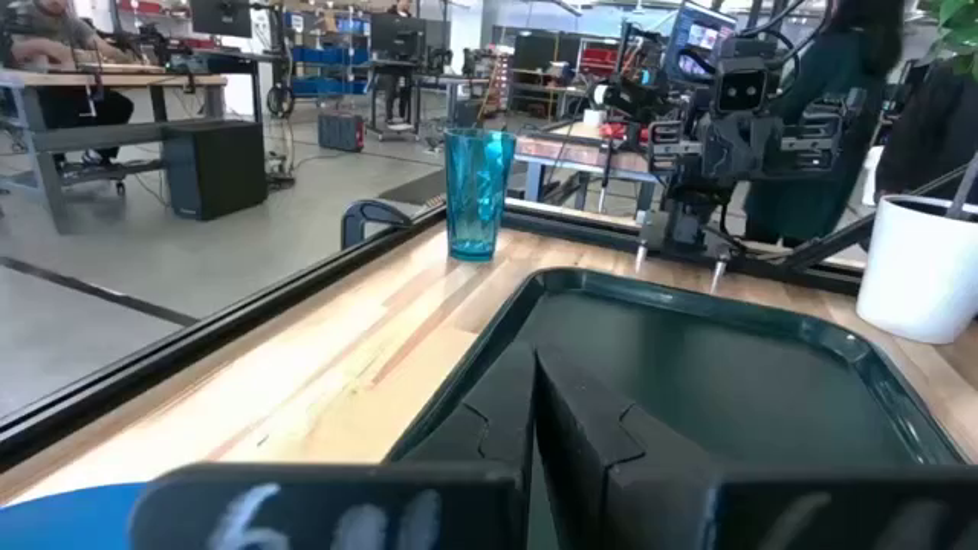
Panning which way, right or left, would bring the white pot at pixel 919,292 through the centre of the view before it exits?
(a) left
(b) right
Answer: (b)
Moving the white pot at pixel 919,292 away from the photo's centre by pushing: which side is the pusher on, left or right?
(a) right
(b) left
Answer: (b)
